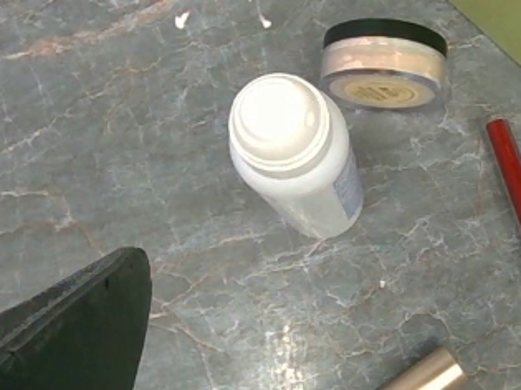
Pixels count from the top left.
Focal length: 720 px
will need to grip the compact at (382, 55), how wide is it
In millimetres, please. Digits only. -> 58
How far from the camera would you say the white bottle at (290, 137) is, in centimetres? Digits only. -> 23.0
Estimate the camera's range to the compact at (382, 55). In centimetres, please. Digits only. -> 32.7
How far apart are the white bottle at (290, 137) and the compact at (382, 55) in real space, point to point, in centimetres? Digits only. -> 11.1
